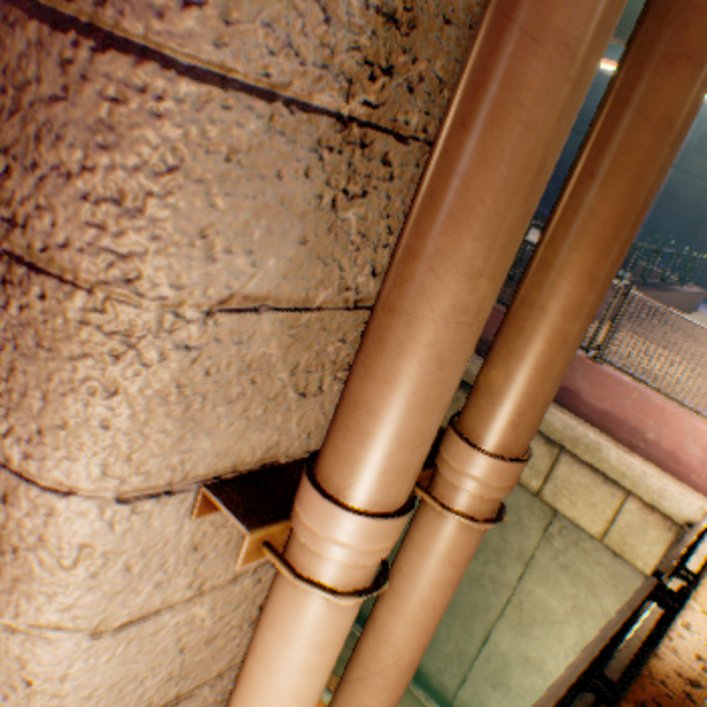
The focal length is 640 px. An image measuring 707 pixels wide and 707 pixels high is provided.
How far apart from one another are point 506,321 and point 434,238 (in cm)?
60

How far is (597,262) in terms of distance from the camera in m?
1.43

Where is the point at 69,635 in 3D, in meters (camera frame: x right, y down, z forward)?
(-0.60, 0.60, 1.41)

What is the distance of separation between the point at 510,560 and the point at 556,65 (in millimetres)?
10857

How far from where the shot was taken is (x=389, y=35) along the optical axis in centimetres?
116

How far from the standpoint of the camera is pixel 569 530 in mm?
9973

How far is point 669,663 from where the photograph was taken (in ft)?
17.7

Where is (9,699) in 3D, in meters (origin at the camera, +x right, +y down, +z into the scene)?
(-0.76, 0.77, 1.48)

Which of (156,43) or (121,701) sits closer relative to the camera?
(156,43)

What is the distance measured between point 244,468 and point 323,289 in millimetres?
458

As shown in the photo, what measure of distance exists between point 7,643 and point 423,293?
45.8 inches

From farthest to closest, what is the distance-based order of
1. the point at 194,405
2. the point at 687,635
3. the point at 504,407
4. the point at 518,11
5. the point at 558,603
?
the point at 558,603, the point at 687,635, the point at 504,407, the point at 194,405, the point at 518,11

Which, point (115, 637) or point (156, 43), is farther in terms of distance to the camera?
point (115, 637)

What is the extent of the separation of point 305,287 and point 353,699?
54.8 inches

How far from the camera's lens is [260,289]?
4.12 ft

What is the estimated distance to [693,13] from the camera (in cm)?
124

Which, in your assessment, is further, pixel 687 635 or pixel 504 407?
pixel 687 635

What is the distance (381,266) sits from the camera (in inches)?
58.3

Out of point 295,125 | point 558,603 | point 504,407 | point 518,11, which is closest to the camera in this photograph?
point 518,11

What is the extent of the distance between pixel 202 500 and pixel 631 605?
360 centimetres

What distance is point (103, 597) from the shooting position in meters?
1.40

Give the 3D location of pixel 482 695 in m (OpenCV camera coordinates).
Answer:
(2.34, 6.15, 11.30)

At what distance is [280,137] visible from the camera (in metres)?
1.11
